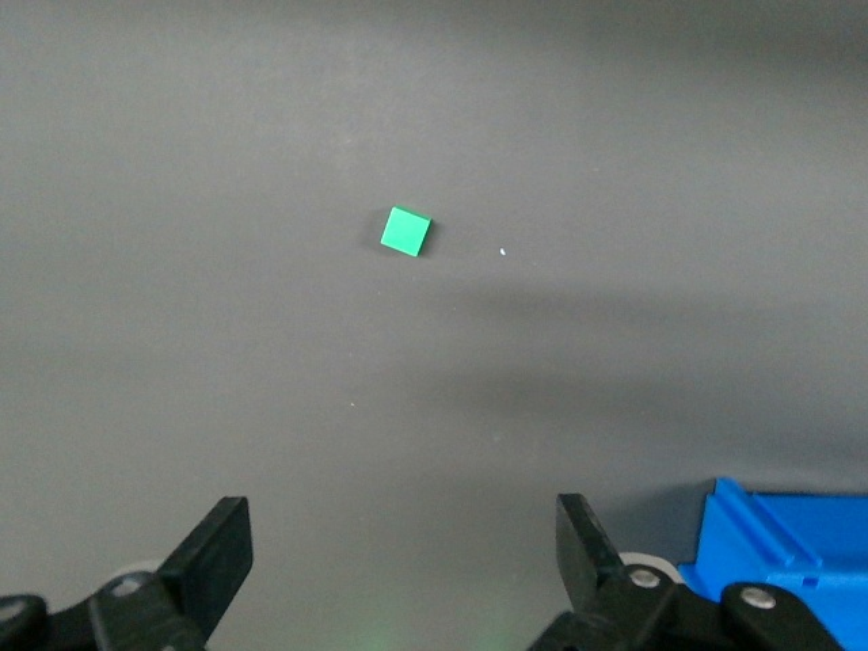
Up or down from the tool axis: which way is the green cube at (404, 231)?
up

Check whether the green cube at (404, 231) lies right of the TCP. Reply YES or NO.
NO.

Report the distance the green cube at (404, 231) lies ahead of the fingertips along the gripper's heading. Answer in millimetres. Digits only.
332

